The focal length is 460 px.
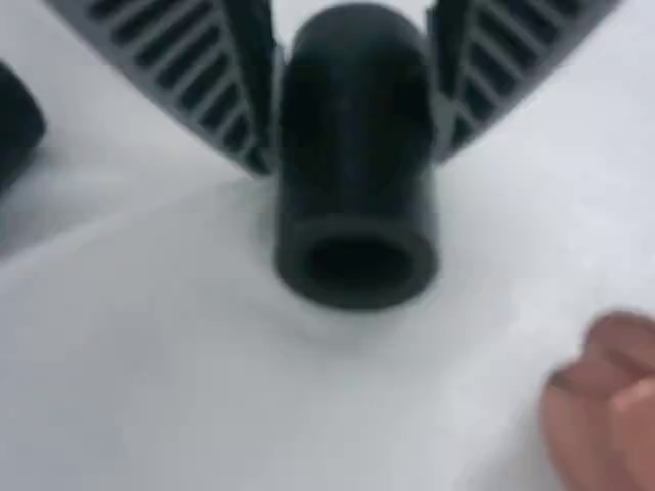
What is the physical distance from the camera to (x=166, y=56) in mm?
83

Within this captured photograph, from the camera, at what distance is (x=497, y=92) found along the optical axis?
88 millimetres

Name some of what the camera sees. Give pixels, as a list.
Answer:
- smooth black cylindrical sleeve (356, 194)

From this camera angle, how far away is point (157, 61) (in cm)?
8.3

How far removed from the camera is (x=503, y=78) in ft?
0.282
